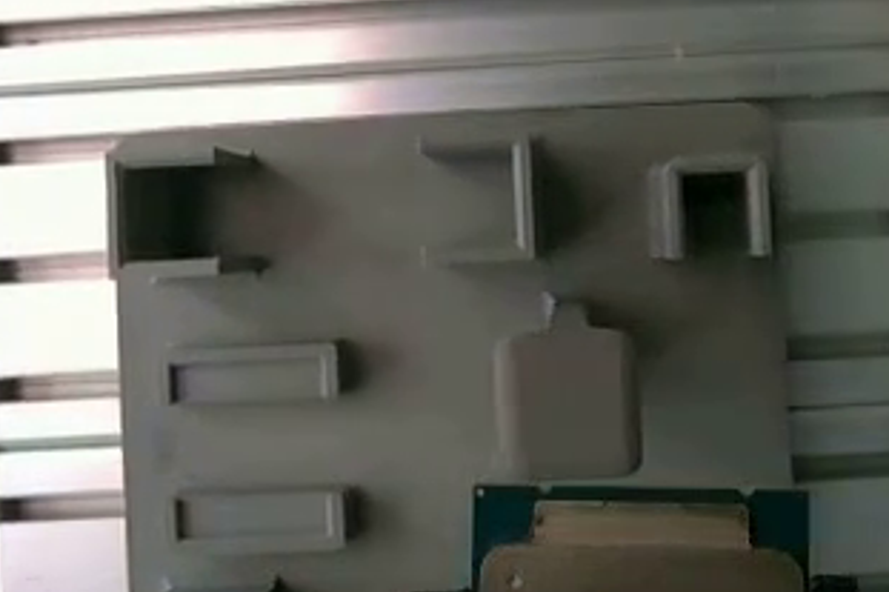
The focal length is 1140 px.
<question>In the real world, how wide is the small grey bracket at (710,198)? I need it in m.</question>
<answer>0.04 m.</answer>
